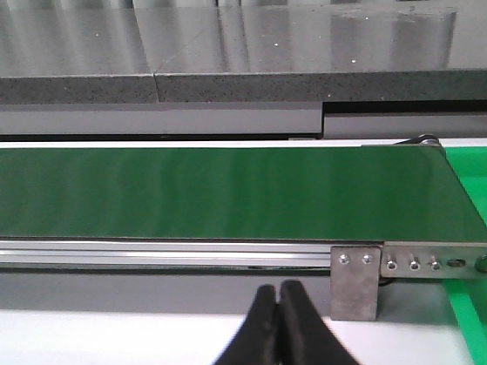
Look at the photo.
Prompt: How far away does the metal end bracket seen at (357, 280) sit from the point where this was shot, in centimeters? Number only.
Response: 30.1

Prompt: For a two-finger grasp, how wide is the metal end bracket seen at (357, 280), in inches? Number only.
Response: 1.3

